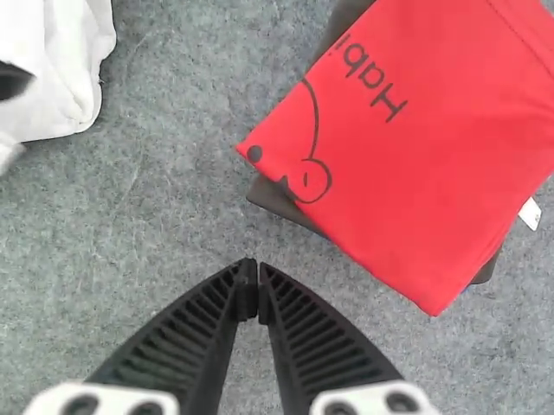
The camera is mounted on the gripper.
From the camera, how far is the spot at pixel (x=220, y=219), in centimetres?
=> It's about 26.7 centimetres away.
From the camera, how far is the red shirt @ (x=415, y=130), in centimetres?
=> It's about 21.9 centimetres away.
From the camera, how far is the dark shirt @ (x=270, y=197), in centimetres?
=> It's about 23.4 centimetres away.
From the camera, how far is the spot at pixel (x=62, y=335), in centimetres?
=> It's about 25.4 centimetres away.
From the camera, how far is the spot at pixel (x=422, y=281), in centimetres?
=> It's about 20.4 centimetres away.
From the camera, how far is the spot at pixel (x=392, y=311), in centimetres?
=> It's about 29.6 centimetres away.
